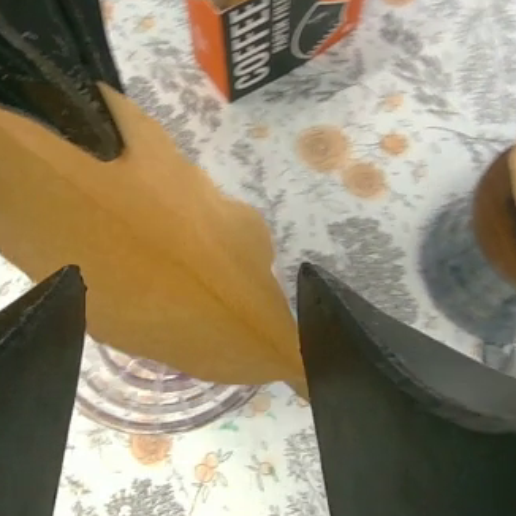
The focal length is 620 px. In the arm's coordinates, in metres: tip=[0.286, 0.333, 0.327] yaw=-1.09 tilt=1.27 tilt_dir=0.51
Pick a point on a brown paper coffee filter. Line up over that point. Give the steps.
Brown paper coffee filter: pixel (173, 254)
Spot straight below the gripper: (197, 304)
Error right in the image ~ -0.007 m
Error up in the image ~ 0.015 m
Image right, in the arm's axes = (cos(yaw), sin(yaw)) = (cos(-1.09), sin(-1.09)) = (0.462, -0.887)
Image up, in the arm's axes = (-sin(yaw), cos(yaw)) = (0.887, 0.462)
Move = error right * image right + error up * image up = -0.007 * (0.462, -0.887) + 0.015 * (0.887, 0.462) = (0.010, 0.013) m
New position = tip + move = (0.286, 0.333) + (0.010, 0.013) = (0.296, 0.346) m
Distance to move = sqrt(0.010**2 + 0.013**2) = 0.016 m
Lined up already (within 0.02 m)? 0.016 < 0.02, so yes
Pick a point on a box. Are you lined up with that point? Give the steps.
Box: pixel (254, 43)
Spot straight below the gripper: (197, 304)
Error right in the image ~ 0.021 m
Error up in the image ~ 0.235 m
Image right, in the arm's axes = (cos(yaw), sin(yaw)) = (cos(-1.09), sin(-1.09)) = (0.462, -0.887)
Image up, in the arm's axes = (-sin(yaw), cos(yaw)) = (0.887, 0.462)
Move = error right * image right + error up * image up = 0.021 * (0.462, -0.887) + 0.235 * (0.887, 0.462) = (0.218, 0.090) m
New position = tip + move = (0.286, 0.333) + (0.218, 0.090) = (0.504, 0.423) m
Distance to move = sqrt(0.218**2 + 0.090**2) = 0.236 m
Lined up (within 0.02 m)? 0.236 >= 0.02, so no
